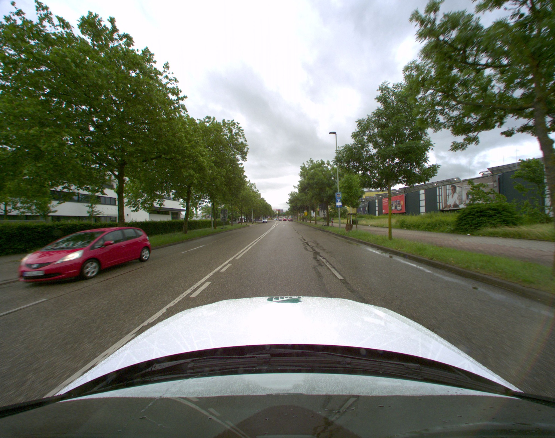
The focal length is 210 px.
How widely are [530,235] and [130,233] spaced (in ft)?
58.8

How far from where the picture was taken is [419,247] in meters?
7.98

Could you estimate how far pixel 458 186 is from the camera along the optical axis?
25.7m

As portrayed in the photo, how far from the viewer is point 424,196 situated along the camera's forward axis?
32938mm

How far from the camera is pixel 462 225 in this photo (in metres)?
13.2

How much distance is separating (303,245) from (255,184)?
44080 millimetres

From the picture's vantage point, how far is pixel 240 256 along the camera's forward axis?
8.37 meters

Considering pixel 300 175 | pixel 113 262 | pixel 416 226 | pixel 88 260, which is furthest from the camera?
pixel 300 175

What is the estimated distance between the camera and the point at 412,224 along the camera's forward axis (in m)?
18.5

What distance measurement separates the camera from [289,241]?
1325 centimetres

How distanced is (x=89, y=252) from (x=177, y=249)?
5760mm

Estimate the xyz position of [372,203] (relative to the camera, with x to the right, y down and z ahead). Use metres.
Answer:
(22.39, -3.55, 51.08)

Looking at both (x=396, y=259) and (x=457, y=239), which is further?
(x=457, y=239)

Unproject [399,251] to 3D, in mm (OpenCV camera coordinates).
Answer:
(4893, 1388, 8633)

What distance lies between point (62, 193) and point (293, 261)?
13.4 meters

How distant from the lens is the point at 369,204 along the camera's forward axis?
52406 millimetres

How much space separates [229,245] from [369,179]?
9575 mm

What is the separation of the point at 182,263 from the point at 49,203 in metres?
17.3

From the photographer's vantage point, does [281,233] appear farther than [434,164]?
Yes

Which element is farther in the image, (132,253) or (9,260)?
(9,260)

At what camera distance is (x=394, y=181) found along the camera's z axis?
12.6 m

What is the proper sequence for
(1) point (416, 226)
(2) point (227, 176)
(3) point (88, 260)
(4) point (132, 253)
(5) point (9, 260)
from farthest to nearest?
(2) point (227, 176), (1) point (416, 226), (5) point (9, 260), (4) point (132, 253), (3) point (88, 260)

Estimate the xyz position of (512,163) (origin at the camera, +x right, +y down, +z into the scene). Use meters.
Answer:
(24.79, -5.81, 22.29)
